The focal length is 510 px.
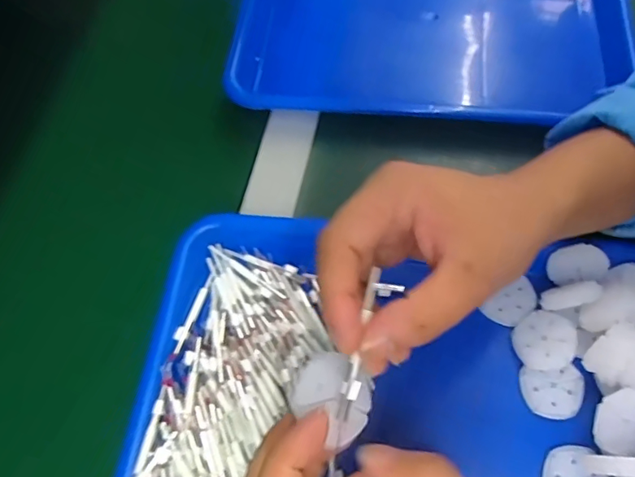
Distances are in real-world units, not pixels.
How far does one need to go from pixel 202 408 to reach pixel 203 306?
66 mm

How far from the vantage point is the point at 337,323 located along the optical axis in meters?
0.22

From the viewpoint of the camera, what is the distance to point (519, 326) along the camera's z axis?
323mm

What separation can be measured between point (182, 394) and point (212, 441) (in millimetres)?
32

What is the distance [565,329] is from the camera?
12.15 inches

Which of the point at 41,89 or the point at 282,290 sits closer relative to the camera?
the point at 282,290

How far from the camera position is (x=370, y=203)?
22.5 centimetres

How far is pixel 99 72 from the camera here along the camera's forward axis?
0.70m

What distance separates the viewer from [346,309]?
21.8 centimetres

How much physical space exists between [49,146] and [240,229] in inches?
20.18

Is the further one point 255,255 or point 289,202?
point 289,202

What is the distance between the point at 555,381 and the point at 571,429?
0.03 metres

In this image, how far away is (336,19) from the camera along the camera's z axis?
1.523 feet

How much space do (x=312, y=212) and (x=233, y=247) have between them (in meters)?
0.11

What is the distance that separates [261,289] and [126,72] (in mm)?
489

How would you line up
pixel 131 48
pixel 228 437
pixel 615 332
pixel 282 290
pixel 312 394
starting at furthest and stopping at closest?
pixel 131 48 → pixel 282 290 → pixel 228 437 → pixel 615 332 → pixel 312 394

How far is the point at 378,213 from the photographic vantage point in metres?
0.22

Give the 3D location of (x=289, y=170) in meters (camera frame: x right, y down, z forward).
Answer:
(-0.023, -0.059, 0.437)

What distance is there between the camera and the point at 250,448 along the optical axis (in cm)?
31.3

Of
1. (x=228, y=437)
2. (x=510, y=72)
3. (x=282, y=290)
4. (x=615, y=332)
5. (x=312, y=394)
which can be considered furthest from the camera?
(x=510, y=72)

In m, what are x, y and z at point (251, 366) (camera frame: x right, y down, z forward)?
(-0.040, 0.079, 0.328)

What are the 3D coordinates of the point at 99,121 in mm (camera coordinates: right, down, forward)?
(-298, -164, 737)

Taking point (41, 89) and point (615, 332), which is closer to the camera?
point (615, 332)
